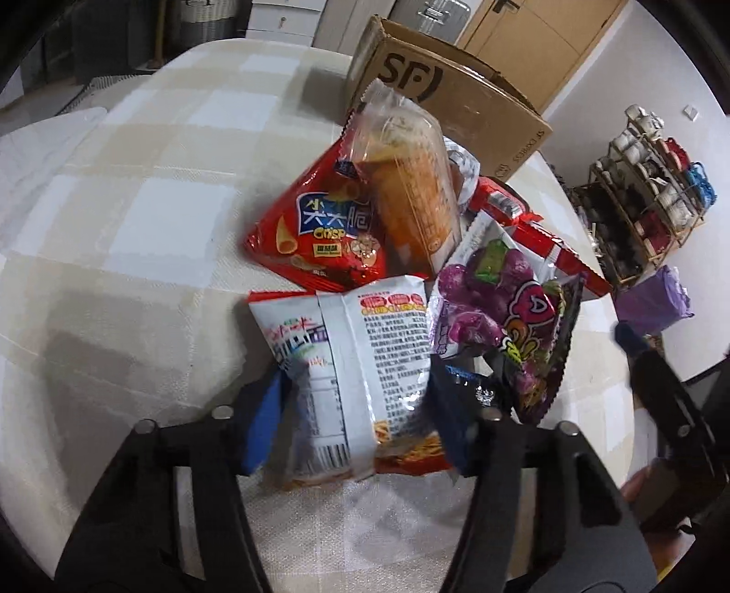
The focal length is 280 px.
<question>I want to know how far the shiny red bag at pixel (x=319, y=232) is from the camera. No need to be exact.</question>
<answer>6 in.</answer>
<question>How far is the tablecloth at pixel (x=149, y=219) from where the picture was taken? No need to be exact.</question>
<answer>7 in.</answer>
<question>i need the depth for the surface at (x=251, y=334)
No need to be exact.</question>
<answer>6 in.</answer>
